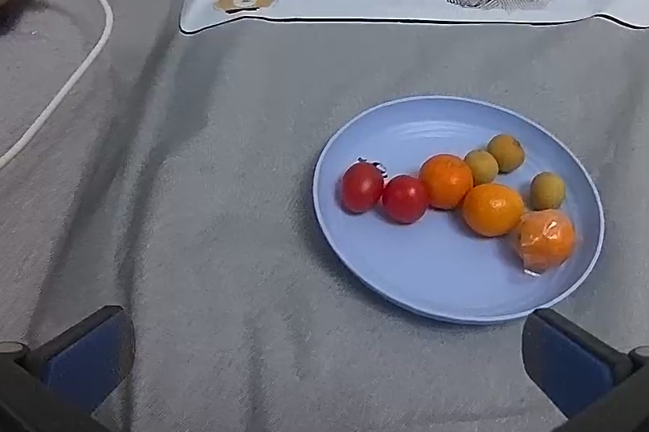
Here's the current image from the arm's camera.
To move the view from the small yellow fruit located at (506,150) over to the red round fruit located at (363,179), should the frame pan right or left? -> left
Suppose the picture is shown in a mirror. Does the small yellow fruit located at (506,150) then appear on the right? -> no
